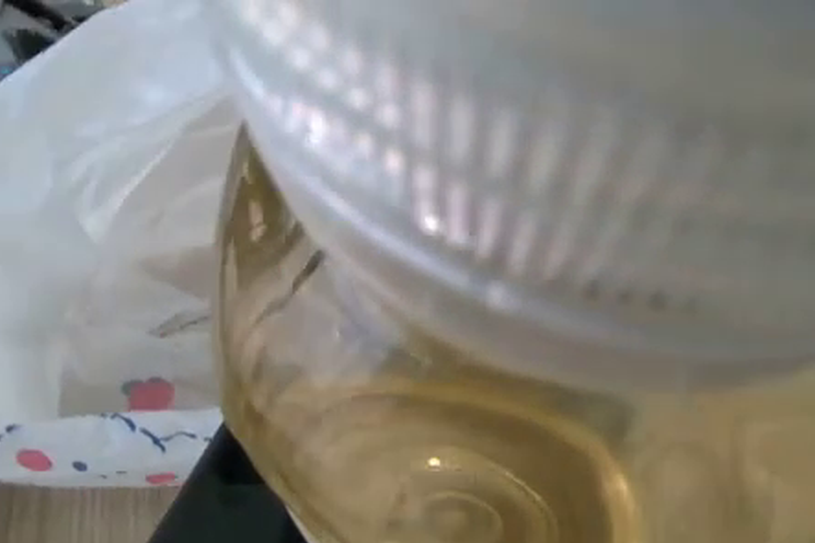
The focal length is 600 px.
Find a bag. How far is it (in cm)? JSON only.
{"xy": [37, 260], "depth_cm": 30.5}
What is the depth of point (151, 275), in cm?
36.0
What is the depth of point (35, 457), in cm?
25.3
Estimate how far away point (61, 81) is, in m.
0.249
